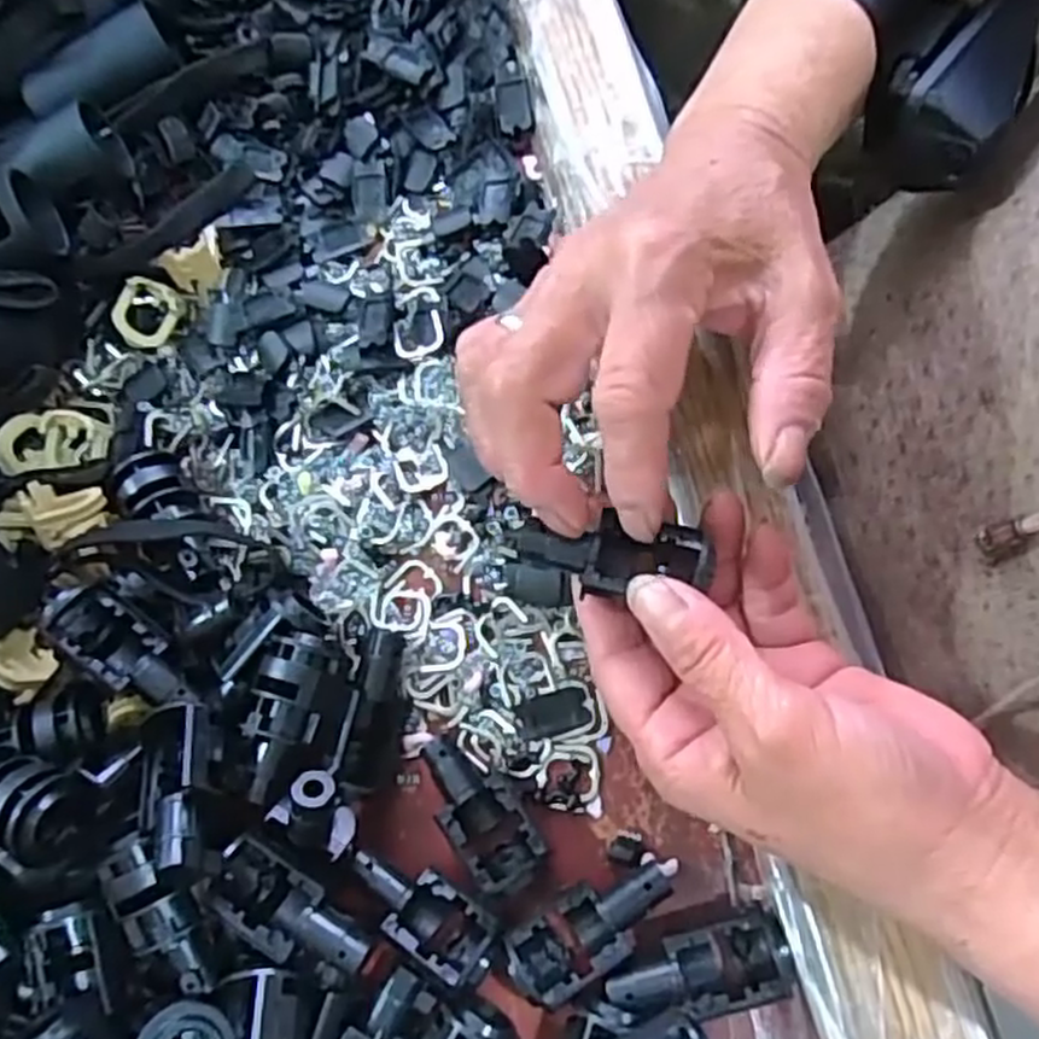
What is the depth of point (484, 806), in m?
0.28
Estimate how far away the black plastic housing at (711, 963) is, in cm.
26.7
